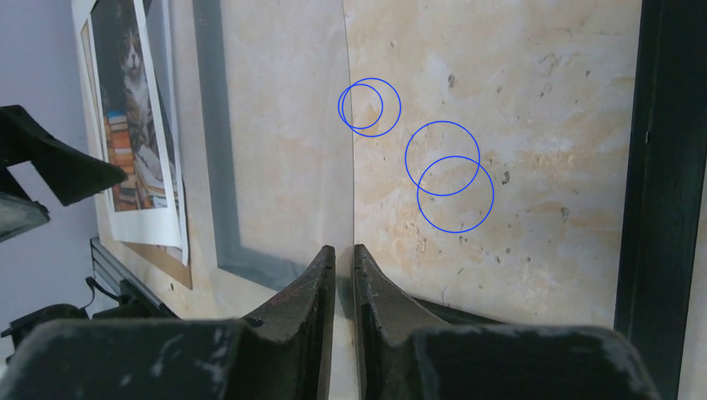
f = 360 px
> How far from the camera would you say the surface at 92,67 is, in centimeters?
57.9
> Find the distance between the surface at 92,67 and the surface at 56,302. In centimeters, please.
48.9
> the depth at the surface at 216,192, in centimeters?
36.4
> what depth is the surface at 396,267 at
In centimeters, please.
22.6
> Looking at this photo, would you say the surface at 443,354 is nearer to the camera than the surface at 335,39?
Yes
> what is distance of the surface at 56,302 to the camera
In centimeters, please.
73.2
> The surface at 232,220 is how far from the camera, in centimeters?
35.2
